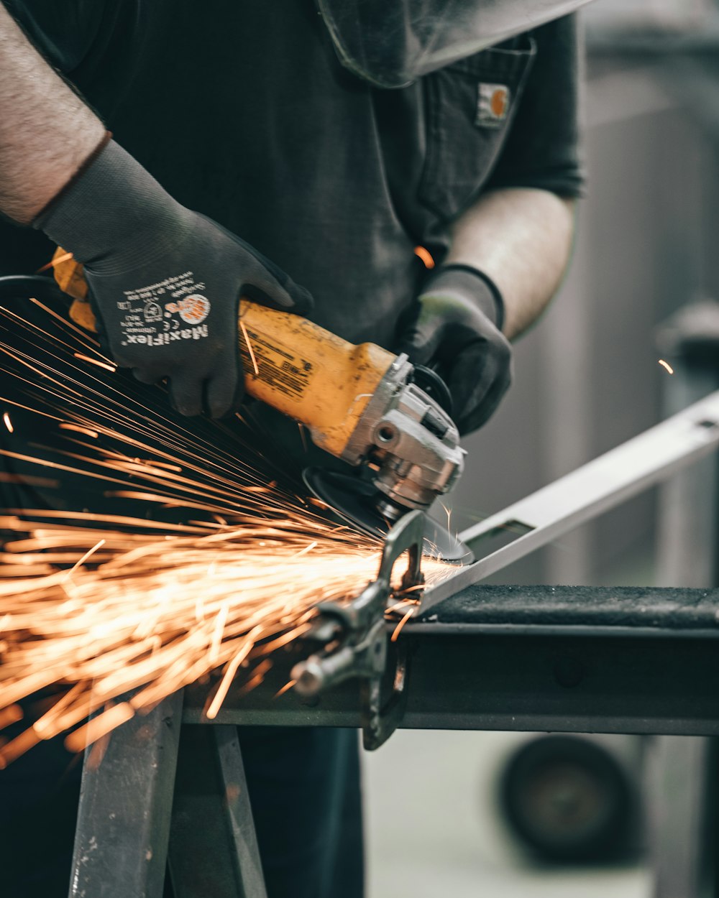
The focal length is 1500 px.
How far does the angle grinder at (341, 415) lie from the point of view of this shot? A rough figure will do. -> Around 35 in
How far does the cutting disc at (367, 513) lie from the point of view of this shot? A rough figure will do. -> Around 37 in
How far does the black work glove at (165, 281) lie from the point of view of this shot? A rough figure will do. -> Around 34 in
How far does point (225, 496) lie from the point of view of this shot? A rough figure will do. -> Around 39 in
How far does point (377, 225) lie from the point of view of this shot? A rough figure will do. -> Around 40 in
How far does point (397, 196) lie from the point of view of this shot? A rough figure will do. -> Around 41 in
